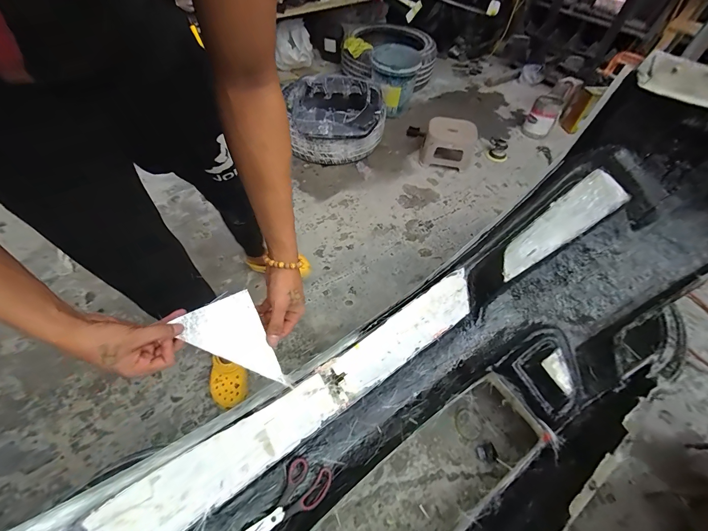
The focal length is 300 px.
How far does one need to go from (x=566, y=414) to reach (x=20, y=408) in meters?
1.516

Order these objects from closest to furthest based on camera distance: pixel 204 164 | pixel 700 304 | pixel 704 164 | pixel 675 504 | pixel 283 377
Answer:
pixel 283 377
pixel 204 164
pixel 704 164
pixel 675 504
pixel 700 304

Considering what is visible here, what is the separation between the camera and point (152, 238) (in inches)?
23.52

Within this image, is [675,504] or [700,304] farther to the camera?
[700,304]

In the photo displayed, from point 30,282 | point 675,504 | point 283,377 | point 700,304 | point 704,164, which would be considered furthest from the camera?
point 700,304

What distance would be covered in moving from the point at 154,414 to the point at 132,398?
0.092 m

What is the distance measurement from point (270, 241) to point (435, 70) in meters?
2.575

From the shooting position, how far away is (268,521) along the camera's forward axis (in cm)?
57.2

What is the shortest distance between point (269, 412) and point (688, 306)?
1.663 metres

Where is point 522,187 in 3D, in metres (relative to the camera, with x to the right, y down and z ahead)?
(0.906, -0.420, 1.613)

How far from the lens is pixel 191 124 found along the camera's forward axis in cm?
53.6

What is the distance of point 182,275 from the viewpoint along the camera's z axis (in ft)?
2.240

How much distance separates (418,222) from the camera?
1424mm

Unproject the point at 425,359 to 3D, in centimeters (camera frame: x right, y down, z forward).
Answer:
(18.7, 24.6, 78.8)

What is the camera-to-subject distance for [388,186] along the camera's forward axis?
155.8 centimetres

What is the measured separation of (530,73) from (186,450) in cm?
294.4

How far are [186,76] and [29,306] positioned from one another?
39.7 cm

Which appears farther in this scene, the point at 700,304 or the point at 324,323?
the point at 700,304

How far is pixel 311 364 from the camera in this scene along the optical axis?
2.396 ft

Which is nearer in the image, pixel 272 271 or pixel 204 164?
pixel 272 271

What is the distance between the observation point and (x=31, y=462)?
81.7cm

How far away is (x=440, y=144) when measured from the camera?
154.5 centimetres

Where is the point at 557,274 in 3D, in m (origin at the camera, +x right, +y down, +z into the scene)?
(0.548, 0.023, 0.809)
